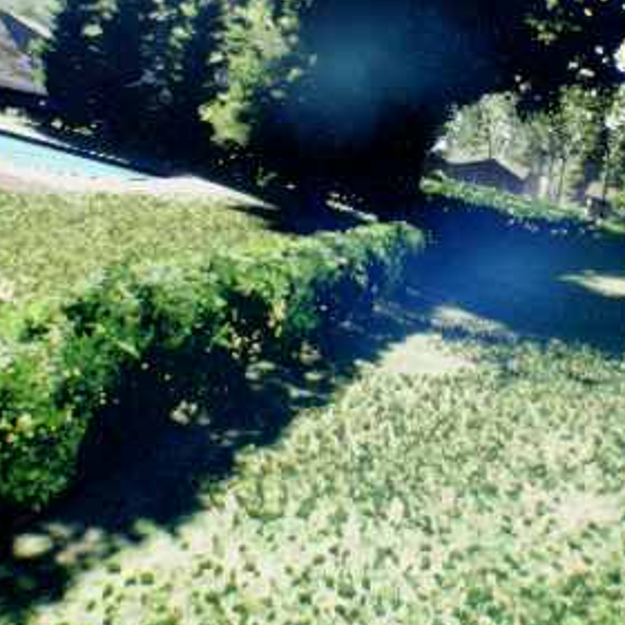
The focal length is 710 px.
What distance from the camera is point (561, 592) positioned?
6.25 meters

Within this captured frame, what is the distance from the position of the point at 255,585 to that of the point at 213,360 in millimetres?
3601

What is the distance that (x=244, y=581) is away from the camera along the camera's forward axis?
6.13 meters

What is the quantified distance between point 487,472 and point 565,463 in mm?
969

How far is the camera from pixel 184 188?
32.7 meters

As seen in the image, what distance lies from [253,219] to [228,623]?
22768mm

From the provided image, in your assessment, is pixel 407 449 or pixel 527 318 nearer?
pixel 407 449

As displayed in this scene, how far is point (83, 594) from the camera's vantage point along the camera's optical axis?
5.91 meters

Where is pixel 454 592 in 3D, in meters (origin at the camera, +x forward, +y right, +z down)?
(6.27, 1.19, 2.18)

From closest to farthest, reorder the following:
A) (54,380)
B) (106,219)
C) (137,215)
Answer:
(54,380) < (106,219) < (137,215)

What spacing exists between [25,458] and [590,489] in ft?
18.5

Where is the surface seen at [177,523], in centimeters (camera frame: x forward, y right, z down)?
(697, -111, 174)

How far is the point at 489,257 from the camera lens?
3315 centimetres

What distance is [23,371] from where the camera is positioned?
6.14m

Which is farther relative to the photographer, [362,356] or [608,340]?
[608,340]

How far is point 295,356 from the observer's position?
12.6 metres

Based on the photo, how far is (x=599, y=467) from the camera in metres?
8.76

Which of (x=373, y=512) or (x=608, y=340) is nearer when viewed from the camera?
(x=373, y=512)

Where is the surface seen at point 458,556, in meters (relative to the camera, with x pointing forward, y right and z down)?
(6.78, 1.34, 2.08)

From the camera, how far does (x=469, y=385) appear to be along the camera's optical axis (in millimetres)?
11915

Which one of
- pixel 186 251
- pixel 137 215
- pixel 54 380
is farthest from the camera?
pixel 137 215

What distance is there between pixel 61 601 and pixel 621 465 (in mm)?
6085

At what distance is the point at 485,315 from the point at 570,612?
13450 millimetres
